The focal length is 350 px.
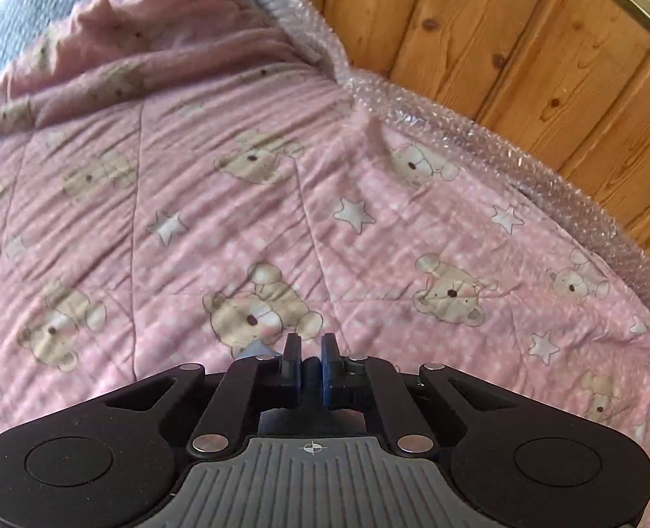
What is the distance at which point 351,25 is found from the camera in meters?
0.272

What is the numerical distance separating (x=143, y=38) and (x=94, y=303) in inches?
10.46

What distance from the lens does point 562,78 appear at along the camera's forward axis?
0.631 feet

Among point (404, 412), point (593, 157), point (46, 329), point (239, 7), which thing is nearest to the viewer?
point (404, 412)

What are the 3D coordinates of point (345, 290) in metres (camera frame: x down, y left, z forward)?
(0.016, -0.012, 0.210)

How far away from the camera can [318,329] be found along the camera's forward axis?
196 mm

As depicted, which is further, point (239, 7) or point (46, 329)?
point (239, 7)

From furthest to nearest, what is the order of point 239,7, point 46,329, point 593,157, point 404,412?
point 239,7 > point 593,157 > point 46,329 > point 404,412

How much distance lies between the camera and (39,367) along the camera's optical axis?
0.150m

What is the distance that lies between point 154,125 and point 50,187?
0.337ft

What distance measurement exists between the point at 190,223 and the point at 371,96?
186 mm

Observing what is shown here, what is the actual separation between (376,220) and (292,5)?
0.210 m

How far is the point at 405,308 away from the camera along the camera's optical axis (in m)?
0.211

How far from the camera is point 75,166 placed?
8.67 inches

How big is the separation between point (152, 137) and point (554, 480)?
308mm

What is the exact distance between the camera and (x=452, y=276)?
227 millimetres

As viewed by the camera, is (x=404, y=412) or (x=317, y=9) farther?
(x=317, y=9)

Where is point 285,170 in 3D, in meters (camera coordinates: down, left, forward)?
(-0.068, 0.029, 0.247)

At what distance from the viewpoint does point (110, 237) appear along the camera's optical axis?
20.0 centimetres

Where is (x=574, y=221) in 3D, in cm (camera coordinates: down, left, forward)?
(-3.9, -21.9, 24.5)

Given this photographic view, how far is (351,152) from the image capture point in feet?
0.862

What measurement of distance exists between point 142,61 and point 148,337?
0.260 m
